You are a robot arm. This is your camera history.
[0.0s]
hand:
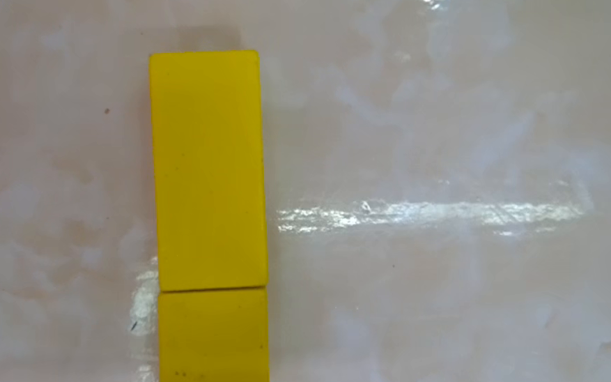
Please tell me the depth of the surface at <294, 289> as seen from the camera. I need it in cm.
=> 14.2
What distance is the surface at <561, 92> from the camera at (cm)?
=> 15.1
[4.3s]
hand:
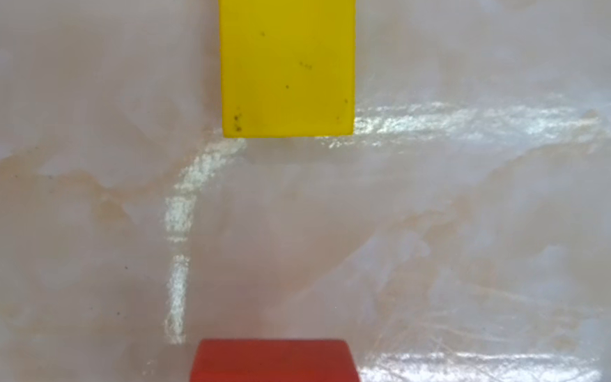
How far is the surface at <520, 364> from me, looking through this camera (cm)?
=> 13.1
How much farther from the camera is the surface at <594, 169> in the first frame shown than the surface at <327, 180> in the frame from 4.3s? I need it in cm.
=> 3.0
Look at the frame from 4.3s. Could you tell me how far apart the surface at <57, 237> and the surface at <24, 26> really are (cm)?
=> 5.0
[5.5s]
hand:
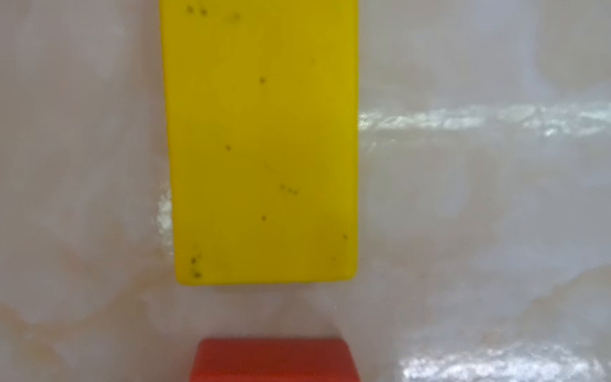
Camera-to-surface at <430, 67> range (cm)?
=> 8.7
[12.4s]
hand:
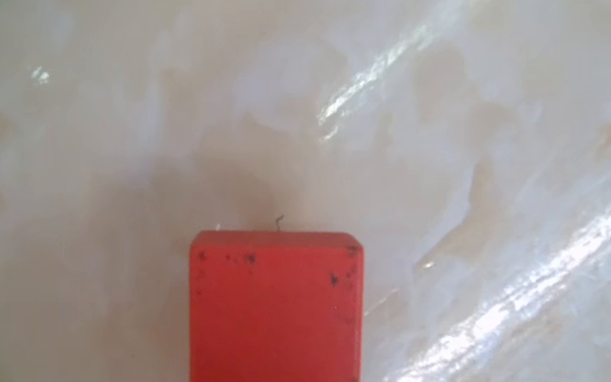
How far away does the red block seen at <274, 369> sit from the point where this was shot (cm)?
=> 7.7
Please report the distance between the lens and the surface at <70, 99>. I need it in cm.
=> 10.3
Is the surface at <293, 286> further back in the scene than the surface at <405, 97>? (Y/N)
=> N.
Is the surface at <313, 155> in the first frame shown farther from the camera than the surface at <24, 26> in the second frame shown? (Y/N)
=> Y.
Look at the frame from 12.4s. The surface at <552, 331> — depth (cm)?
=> 11.6
